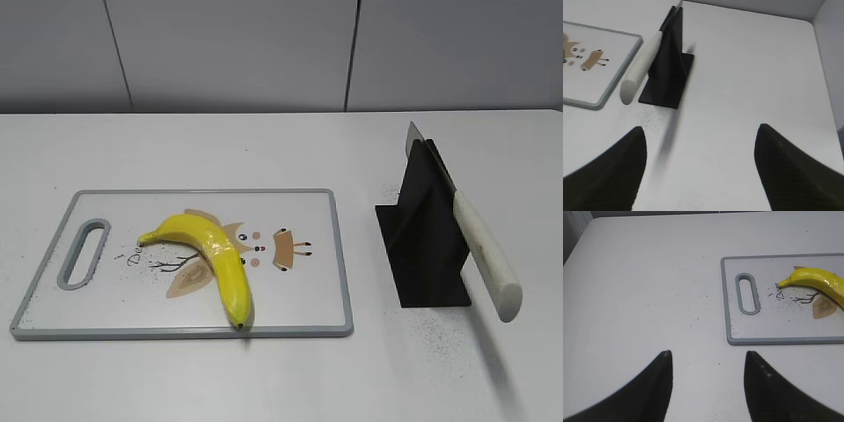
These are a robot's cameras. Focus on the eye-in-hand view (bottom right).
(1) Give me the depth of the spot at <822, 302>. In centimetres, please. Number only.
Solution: 41.4
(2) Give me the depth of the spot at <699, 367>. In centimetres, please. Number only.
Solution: 34.9
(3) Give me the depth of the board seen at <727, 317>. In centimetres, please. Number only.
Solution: 40.1
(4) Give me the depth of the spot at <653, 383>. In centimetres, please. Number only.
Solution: 8.5
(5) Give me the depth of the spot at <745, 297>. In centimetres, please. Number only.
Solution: 43.2
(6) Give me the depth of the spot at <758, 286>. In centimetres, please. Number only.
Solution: 44.5
